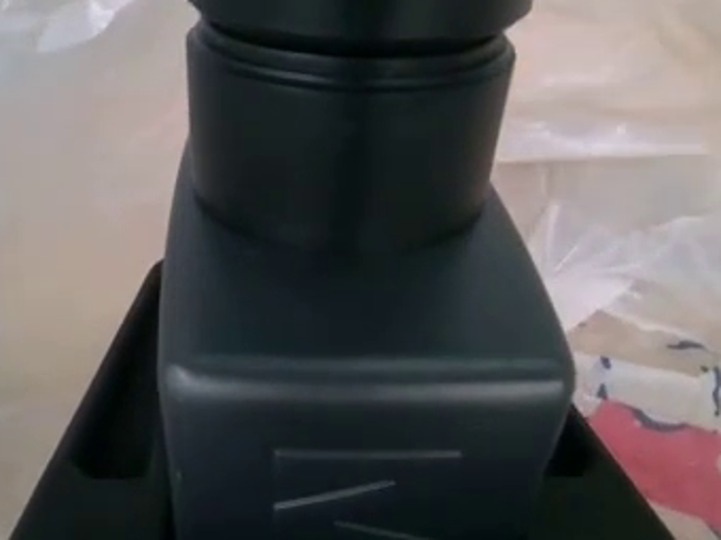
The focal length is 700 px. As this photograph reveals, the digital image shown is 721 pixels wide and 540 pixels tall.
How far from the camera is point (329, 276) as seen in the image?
66mm

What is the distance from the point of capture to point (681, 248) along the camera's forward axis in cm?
23.2

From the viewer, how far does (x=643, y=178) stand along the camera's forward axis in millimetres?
226

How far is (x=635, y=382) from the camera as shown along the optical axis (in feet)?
0.682

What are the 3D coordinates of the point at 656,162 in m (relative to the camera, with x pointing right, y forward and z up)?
(0.084, 0.219, 0.031)

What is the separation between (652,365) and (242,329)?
182mm

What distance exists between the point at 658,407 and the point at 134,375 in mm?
161

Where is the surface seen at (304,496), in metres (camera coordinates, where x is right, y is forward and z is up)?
(-0.005, 0.063, -0.021)

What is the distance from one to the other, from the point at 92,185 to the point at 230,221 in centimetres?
7.6

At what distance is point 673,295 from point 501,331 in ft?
0.615

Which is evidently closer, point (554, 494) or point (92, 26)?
point (554, 494)

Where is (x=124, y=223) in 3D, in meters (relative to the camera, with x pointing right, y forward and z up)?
(-0.052, 0.148, 0.010)

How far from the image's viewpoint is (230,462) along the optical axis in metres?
0.060

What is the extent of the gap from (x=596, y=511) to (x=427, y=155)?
0.145ft

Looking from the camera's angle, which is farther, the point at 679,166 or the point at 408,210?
the point at 679,166

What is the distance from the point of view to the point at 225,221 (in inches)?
2.76

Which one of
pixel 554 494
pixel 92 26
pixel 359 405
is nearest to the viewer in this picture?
pixel 359 405

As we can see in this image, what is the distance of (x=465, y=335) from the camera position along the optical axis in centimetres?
6.3

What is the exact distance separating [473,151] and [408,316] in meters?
0.018

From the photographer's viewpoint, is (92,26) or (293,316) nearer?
(293,316)

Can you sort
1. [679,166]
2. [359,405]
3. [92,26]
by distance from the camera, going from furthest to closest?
[679,166] → [92,26] → [359,405]

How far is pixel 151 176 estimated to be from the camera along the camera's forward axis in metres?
0.142

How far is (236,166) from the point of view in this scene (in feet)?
0.219
